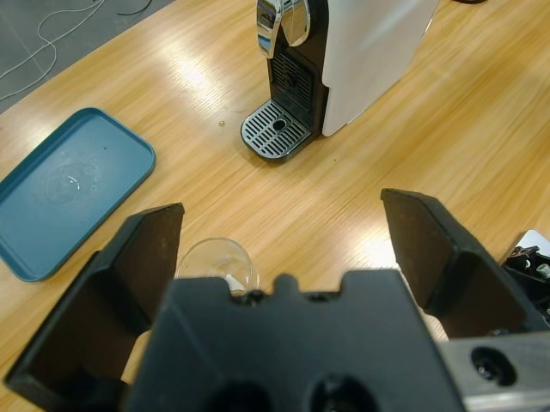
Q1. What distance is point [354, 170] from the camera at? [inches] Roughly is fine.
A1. 14 in

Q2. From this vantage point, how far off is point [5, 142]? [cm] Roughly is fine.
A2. 39 cm

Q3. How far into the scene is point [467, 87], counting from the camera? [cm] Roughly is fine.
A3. 40 cm

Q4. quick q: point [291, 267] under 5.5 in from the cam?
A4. No

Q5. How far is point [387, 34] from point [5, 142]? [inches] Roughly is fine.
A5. 22 in

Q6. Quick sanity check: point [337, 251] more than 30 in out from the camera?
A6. No

